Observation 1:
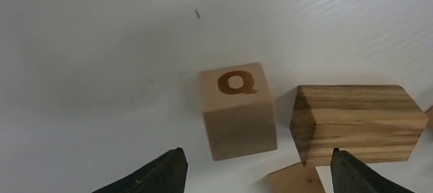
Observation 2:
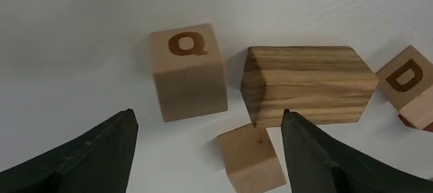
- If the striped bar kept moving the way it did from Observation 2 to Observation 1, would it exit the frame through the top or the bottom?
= the bottom
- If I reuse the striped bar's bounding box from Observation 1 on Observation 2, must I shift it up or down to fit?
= up
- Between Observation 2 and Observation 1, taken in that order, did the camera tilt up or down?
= up
